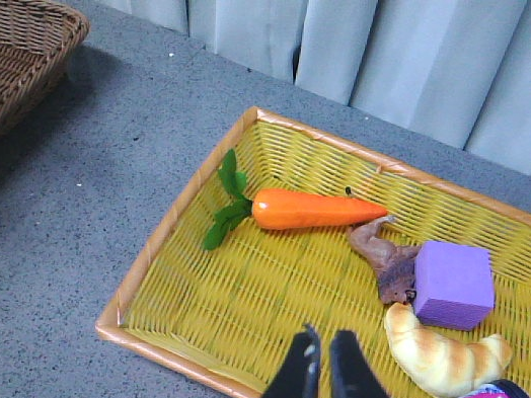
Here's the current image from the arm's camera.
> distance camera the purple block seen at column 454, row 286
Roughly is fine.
44 centimeters.
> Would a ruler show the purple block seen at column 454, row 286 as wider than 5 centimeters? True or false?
True.
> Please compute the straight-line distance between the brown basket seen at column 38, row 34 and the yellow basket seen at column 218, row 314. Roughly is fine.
40 centimeters.
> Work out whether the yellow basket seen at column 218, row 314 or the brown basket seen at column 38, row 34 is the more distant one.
The brown basket.
